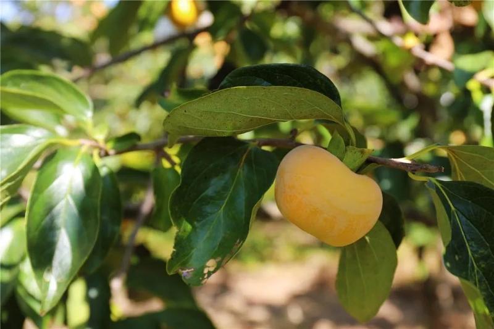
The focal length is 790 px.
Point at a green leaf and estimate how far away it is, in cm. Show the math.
Location: (248, 110)
Edges: (165, 120), (335, 103)
Size in the image = √((335 − 165)² + (120 − 103)²) = 171 px
True size ≈ 9.9 cm
Depth = focal length × true size ÷ size in the image = 790 × 9.9 ÷ 171 = 45.7 cm
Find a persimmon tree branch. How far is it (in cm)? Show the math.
Location: (265, 143)
Edges: (82, 141), (443, 168)
Size in the image = √((443 − 82)² + (168 − 141)²) = 362 px
True size ≈ 24.4 cm
Depth = focal length × true size ÷ size in the image = 790 × 24.4 ÷ 362 = 53.2 cm
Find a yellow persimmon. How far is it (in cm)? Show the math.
Location: (326, 195)
Edges: (280, 165), (372, 226)
Size in the image = √((372 − 280)² + (226 − 165)²) = 110 px
True size ≈ 6.5 cm
Depth = focal length × true size ÷ size in the image = 790 × 6.5 ÷ 110 = 46.7 cm
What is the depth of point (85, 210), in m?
0.546
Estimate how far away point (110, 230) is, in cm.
59.8
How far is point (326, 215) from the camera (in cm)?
45.8
